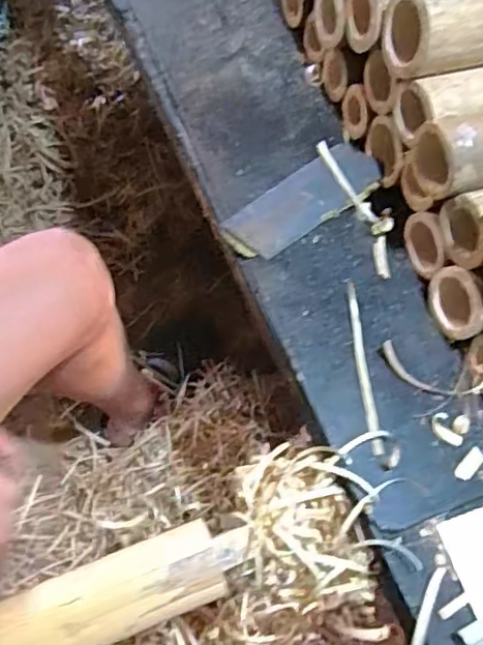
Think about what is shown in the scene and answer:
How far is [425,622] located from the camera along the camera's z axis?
1.235 feet

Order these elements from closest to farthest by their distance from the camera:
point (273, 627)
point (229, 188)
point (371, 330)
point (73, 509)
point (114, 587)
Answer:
1. point (114, 587)
2. point (371, 330)
3. point (229, 188)
4. point (273, 627)
5. point (73, 509)

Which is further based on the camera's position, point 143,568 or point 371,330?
point 371,330

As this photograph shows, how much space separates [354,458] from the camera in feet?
1.349

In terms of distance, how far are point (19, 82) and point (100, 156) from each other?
0.194 meters

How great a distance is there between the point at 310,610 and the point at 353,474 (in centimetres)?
34.1

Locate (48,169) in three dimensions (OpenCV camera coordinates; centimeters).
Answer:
(-32.8, -25.8, 106.6)

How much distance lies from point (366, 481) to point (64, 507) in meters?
0.633

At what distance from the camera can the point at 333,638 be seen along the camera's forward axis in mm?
722

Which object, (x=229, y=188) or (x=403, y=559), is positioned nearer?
(x=403, y=559)

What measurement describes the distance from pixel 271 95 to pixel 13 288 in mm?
277

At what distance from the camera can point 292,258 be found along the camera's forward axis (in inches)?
18.89

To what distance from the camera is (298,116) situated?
54.7 centimetres

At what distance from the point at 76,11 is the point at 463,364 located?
100.0cm

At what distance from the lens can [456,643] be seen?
14.62 inches

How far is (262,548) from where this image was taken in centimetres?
40.6

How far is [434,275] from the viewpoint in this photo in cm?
46.2

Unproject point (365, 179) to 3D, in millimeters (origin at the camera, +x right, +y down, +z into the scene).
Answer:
(102, -116, 517)

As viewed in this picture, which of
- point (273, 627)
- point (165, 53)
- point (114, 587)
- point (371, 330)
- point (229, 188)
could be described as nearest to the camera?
point (114, 587)

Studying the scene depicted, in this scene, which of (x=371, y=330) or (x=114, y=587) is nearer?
(x=114, y=587)

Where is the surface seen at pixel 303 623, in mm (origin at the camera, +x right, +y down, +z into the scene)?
(68, 328, 671)

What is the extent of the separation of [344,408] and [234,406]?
1.706 ft

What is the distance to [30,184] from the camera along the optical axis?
1100 mm
